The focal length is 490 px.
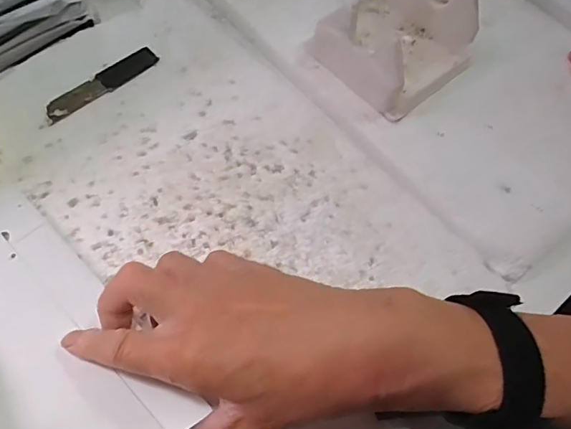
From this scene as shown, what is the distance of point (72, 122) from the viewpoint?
0.38 meters

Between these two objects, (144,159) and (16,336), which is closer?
(16,336)

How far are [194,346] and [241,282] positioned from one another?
4.2 centimetres

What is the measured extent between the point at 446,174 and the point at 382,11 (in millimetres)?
177

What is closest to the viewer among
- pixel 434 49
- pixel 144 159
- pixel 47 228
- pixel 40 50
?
pixel 47 228

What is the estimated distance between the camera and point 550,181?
40.5 centimetres

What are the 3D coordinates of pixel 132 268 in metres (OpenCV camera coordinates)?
(-0.082, 0.029, 0.255)

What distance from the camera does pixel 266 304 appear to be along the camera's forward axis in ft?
0.77

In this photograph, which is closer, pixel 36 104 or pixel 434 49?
pixel 36 104

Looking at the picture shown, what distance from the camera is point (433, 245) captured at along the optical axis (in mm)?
364

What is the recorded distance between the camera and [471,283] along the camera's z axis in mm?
352

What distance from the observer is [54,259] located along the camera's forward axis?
1.013 feet

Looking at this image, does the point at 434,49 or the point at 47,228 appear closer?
the point at 47,228

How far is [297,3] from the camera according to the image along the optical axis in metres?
0.47

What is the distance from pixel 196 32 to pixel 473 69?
0.24 metres

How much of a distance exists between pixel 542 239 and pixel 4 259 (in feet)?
1.26

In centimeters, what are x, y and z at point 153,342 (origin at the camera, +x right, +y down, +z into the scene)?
(-6.7, 6.5, 24.0)

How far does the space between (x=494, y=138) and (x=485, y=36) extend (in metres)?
0.11

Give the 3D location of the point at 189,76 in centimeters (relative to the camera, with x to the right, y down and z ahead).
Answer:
(-8.1, -11.5, 41.3)

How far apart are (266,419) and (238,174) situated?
193 mm

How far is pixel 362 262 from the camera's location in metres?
0.35

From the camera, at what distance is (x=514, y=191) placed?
39.8 centimetres

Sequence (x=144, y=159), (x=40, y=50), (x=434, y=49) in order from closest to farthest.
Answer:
(x=144, y=159) → (x=40, y=50) → (x=434, y=49)
